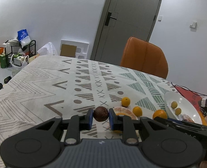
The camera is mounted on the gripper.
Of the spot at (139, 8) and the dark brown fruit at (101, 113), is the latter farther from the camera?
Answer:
No.
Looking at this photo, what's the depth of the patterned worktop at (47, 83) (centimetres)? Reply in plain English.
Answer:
The patterned worktop at (47, 83) sits about 25.8 cm away.
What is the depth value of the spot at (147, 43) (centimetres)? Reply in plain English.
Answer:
Roughly 77.2 cm from the viewpoint.
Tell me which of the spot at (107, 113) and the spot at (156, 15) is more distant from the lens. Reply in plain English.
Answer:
The spot at (156, 15), by depth.
